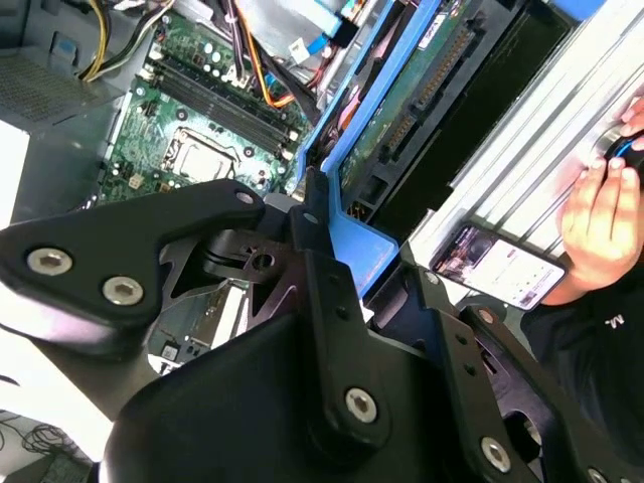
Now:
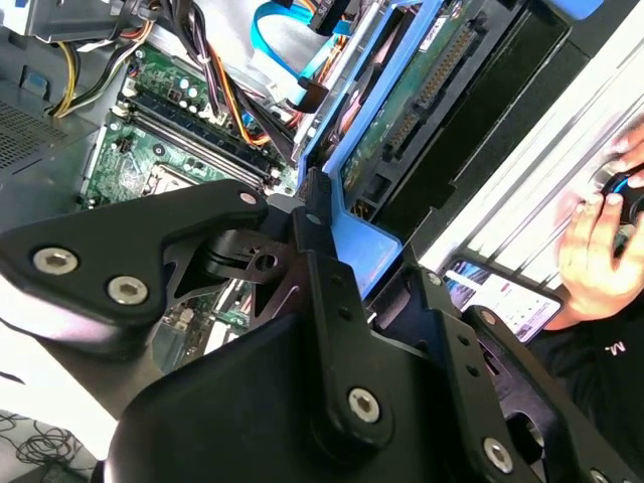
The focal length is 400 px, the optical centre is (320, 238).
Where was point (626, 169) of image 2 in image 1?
[630, 134]
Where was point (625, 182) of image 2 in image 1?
[628, 146]
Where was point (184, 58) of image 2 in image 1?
[208, 25]
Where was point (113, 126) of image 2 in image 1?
[139, 90]
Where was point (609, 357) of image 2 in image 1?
[609, 331]
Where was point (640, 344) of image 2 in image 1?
[641, 312]
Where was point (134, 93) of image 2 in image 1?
[161, 56]
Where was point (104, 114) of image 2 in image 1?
[129, 80]
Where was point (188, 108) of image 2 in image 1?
[211, 72]
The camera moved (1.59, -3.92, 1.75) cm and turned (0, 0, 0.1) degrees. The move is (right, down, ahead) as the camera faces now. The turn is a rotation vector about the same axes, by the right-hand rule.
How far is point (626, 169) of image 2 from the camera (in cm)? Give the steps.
Same point in image 1: (630, 134)
Lens distortion: small
With the camera's turn undone = (630, 134) rotated by (0, 0, -0.1) degrees = (630, 133)
Disparity in y = 133 − 169 = -36 px
Pixels from centre = 133 − 238 = -105 px
Depth = (focal length × move down − pixels from centre × move ahead) / disparity = (400 × (-3.92) − (-105) × 1.75) / (-36) = (-1568 − (-183.75)) / (-36) = -1384.25 / (-36) = 38.5 cm
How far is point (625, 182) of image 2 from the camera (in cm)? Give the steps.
Same point in image 1: (628, 146)
Lens distortion: small
With the camera's turn undone = (628, 146) rotated by (0, 0, -0.1) degrees = (628, 145)
Disparity in y = 145 − 182 = -37 px
Pixels from centre = 145 − 238 = -93 px
Depth = (focal length × move down − pixels from centre × move ahead) / disparity = (400 × (-3.92) − (-93) × 1.75) / (-37) = (-1568 − (-162.75)) / (-37) = -1405.25 / (-37) = 38.0 cm
